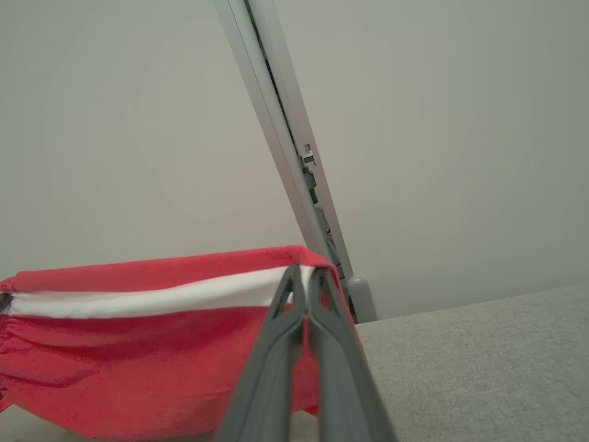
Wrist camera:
What's the camera's distance to the point at (61, 161)? Use metres.
Roughly 0.520 metres.
What distance separates the point at (306, 200) from the camera? Use metres.
Estimated at 0.506 metres.
What's the range from the camera to the pale wall at (492, 123)? Use metres.
I'd estimate 0.402 metres.
is the slanting metal post at (278, 135) behind the point at (201, 215) depth-wise
(yes/no)
No.
